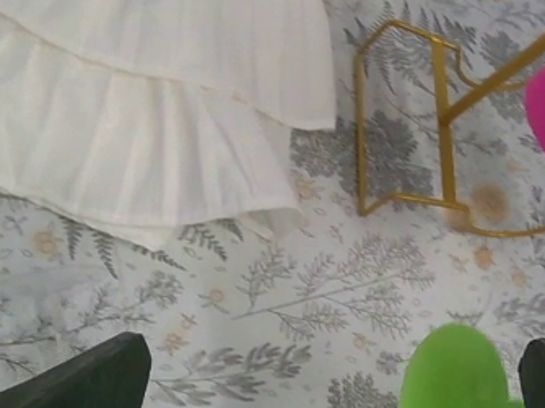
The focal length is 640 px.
Swinging the camera right or left would put the white pleated cloth at [148, 57] closer to the centre of view. Which is it?
left
If one arm comes in from the left edge of the photo and another from the right, which arm is farther from the white pleated cloth at [148, 57], right or left?
right
